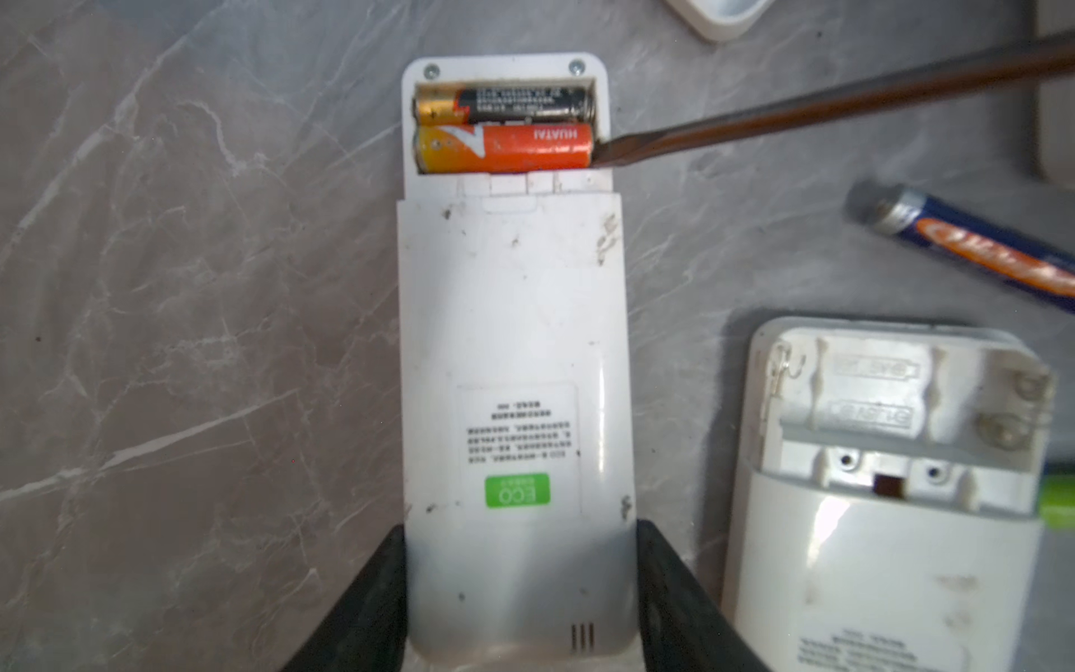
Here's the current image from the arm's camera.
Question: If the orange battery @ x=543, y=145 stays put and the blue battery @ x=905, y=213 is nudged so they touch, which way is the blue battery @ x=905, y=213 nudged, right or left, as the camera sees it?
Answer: Left.

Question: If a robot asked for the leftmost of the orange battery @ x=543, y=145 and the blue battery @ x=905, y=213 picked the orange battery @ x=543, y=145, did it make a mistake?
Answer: No.

